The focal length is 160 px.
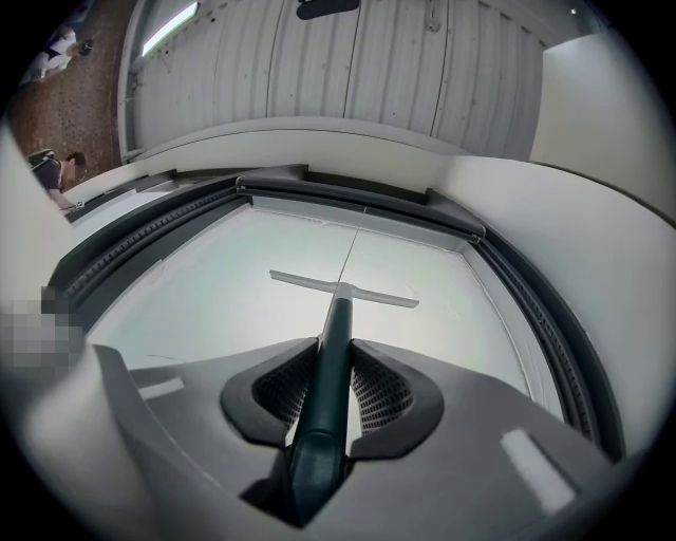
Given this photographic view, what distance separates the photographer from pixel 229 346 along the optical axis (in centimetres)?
16.1

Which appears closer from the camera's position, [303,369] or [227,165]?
[303,369]

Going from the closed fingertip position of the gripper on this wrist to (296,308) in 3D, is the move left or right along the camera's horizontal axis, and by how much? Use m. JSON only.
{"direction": "left", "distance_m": 0.052}

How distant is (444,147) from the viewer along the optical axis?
0.816 meters

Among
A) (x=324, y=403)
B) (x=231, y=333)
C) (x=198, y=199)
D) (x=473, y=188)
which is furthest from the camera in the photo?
(x=473, y=188)

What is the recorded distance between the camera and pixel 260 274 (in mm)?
268

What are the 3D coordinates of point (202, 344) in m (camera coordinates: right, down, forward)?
(-0.168, 0.100, 0.152)

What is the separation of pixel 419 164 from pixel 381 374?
3.871ft

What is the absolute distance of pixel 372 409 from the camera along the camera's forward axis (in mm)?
71

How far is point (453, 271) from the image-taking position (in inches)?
14.23

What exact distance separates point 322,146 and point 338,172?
21.2 cm

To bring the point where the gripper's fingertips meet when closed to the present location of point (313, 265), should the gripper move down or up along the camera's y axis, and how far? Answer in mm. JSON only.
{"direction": "up", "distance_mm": 52}

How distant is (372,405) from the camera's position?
0.236ft

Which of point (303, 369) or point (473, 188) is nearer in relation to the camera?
point (303, 369)

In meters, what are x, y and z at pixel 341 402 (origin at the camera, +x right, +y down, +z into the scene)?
(0.003, 0.071, 0.068)

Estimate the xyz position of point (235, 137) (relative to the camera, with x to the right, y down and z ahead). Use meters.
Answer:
(-0.827, -1.035, 0.958)

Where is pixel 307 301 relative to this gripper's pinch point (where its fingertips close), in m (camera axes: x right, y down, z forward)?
(-0.037, 0.003, 0.130)

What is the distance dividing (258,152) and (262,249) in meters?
1.164

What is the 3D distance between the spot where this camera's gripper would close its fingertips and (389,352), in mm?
45

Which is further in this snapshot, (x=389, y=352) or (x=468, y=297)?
(x=468, y=297)

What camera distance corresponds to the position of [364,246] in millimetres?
391

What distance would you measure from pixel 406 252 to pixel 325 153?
3.095 ft

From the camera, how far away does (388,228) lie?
0.445 m

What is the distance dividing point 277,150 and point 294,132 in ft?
0.597

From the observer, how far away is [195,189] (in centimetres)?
31.6

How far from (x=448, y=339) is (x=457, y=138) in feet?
5.024

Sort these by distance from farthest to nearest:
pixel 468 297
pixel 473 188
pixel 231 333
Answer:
pixel 473 188 → pixel 468 297 → pixel 231 333
